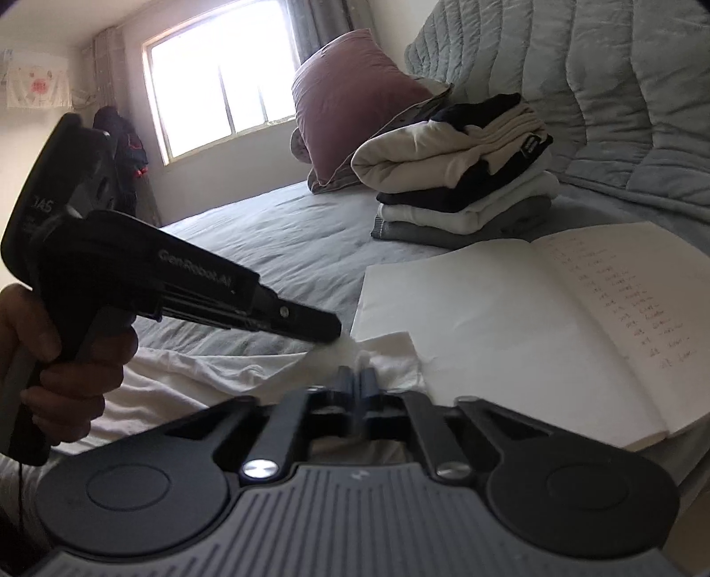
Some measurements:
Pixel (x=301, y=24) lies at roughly 1873 mm from the camera.
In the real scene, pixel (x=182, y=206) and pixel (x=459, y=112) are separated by 2849 mm, point to point.
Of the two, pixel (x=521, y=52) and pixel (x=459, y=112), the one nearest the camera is pixel (x=459, y=112).
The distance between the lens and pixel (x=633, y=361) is 125 mm.
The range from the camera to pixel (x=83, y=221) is 94 mm.
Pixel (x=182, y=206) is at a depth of 2514 mm.
